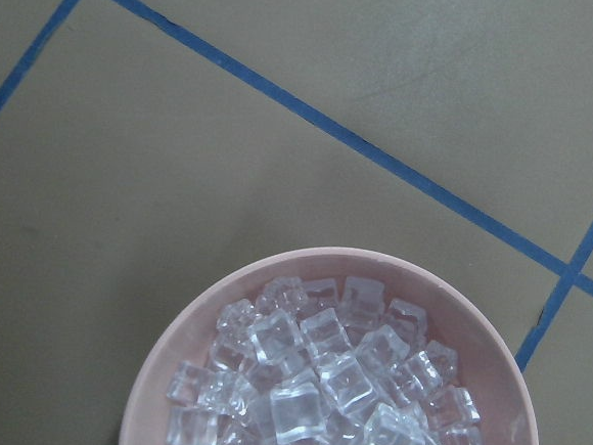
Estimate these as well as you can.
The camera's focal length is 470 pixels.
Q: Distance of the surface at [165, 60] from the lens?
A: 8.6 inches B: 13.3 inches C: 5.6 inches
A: B
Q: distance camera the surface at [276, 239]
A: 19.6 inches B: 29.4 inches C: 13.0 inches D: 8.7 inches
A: C
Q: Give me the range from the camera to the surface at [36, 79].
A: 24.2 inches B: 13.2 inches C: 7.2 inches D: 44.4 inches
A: B
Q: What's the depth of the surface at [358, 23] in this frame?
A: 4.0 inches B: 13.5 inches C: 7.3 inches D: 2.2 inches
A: B
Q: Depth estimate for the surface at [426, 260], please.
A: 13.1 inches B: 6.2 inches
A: A
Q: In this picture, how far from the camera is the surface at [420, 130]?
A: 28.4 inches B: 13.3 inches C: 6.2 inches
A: B
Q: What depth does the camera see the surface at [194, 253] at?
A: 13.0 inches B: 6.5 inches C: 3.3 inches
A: A
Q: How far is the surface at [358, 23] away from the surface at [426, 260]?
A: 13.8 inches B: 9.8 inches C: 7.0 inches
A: C
